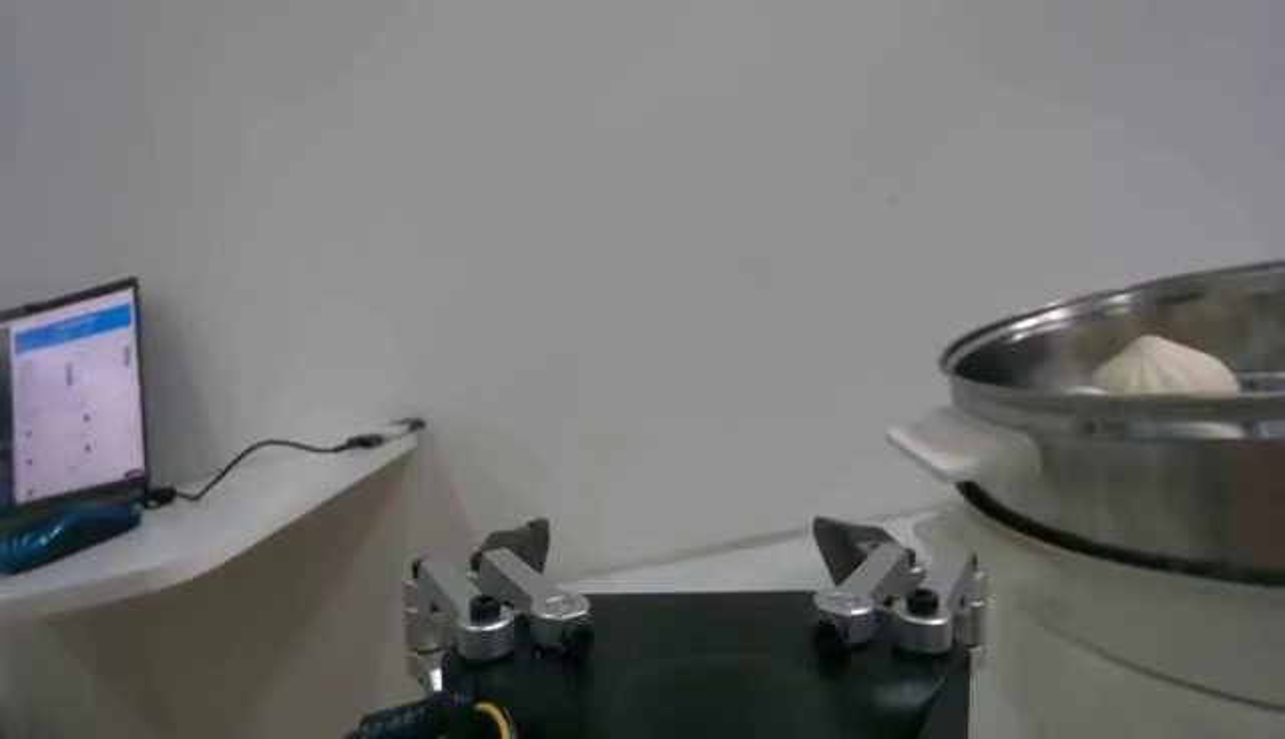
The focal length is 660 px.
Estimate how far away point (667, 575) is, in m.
0.70
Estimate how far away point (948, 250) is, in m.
0.65
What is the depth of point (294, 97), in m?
0.71
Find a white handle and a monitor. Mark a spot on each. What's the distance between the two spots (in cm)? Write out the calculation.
White handle: at (960, 446), depth ≈ 31.9 cm
Monitor: at (73, 436), depth ≈ 73.7 cm
Difference in the image plane ≈ 80.3 cm
Depth difference = 73.7 - 31.9 = 41.8 cm
Straight-line distance = √(difference in the image plane² + depth difference²) = √(80.3² + 41.8²) = 90.5 cm
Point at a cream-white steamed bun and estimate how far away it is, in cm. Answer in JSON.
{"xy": [1157, 366], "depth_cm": 38.3}
